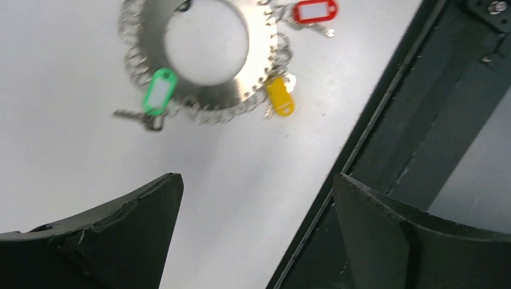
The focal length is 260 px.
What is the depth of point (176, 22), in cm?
26.1
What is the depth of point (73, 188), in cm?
29.3
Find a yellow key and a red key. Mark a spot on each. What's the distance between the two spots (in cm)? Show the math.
Yellow key: at (279, 96), depth ≈ 28.6 cm
Red key: at (311, 11), depth ≈ 27.1 cm
Difference in the image plane ≈ 9.2 cm
Depth difference = 28.6 - 27.1 = 1.5 cm
Straight-line distance = sqrt(difference in the image plane^2 + depth difference^2) = sqrt(9.2^2 + 1.5^2) = 9.3 cm
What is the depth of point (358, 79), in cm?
29.5
